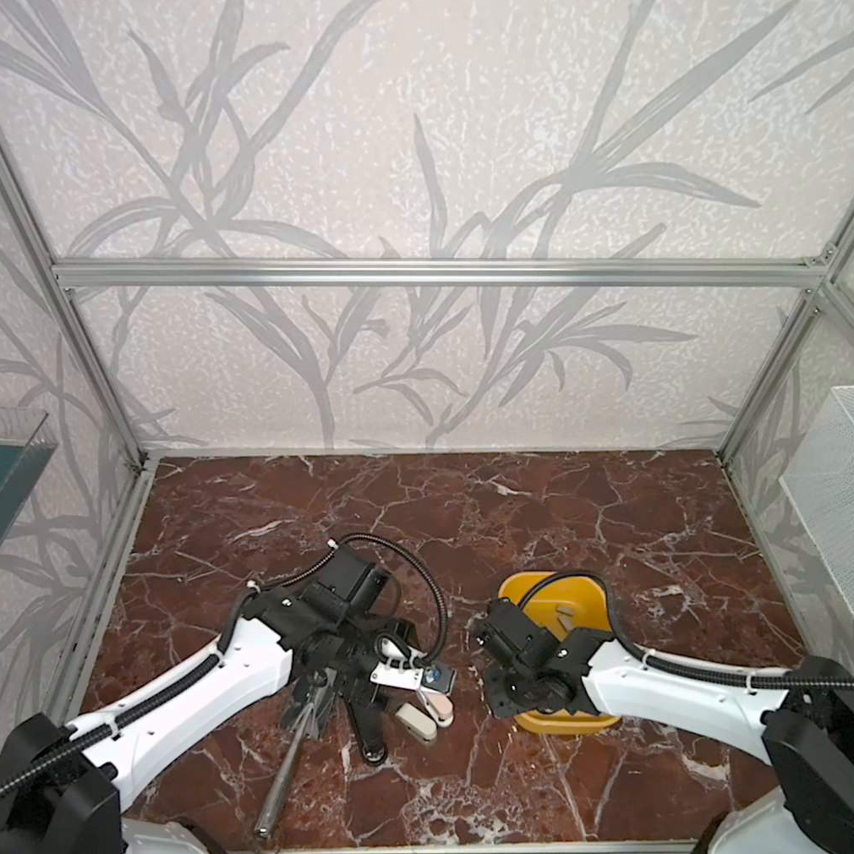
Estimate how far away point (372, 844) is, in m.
0.80
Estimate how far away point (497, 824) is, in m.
0.81
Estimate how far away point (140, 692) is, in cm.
48.2
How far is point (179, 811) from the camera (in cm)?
83.0
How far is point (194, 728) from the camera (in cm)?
49.4
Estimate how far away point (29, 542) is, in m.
0.95
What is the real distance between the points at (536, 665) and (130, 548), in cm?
75.5
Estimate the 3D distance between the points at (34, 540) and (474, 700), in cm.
71.3
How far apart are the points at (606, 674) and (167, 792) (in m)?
0.61
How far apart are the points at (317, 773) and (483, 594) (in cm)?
37.8
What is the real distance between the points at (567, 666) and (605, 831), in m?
0.33
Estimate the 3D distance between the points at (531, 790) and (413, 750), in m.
0.17
